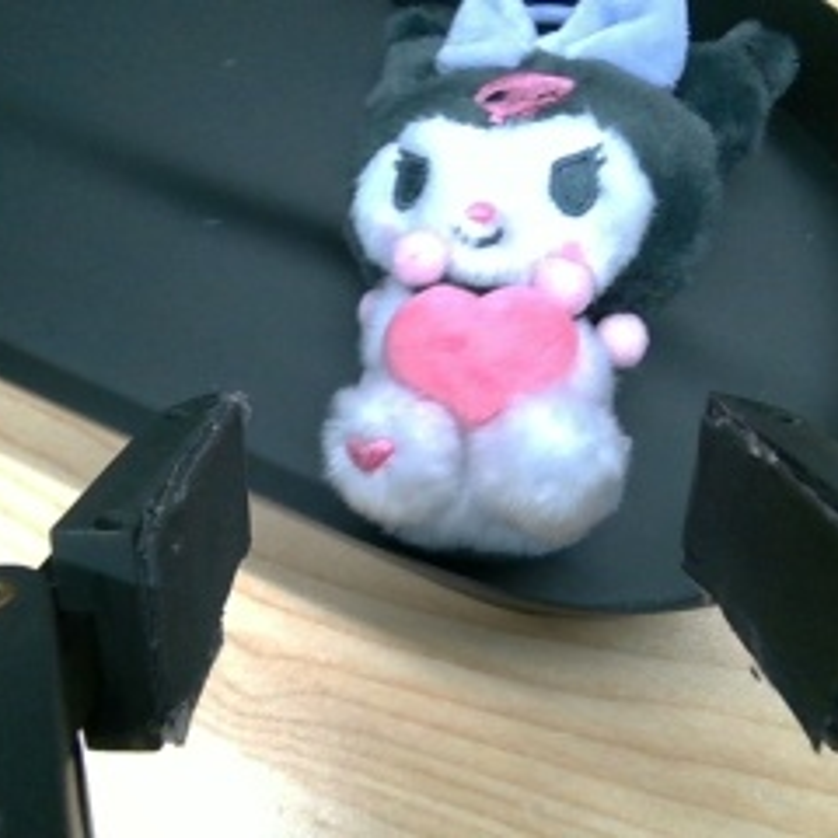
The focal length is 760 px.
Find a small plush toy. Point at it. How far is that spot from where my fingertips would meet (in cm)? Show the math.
Where the fingertips would meet: at (467, 462), depth ≈ 11.2 cm
Small plush toy: at (560, 134), depth ≈ 13.6 cm
Ahead = object depth - fingertip depth = 13.6 - 11.2 = 2.4 cm
Right of the fingertips ≈ 1.9 cm
Down from the fingertips ≈ -5.7 cm
Total distance = sqrt(ahead^2 + right^2 + down^2) = sqrt(2.4^2 + 1.9^2 + (-5.7)^2) = 6.5 cm
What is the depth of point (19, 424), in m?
0.178
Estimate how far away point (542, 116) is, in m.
0.137
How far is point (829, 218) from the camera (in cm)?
18.4
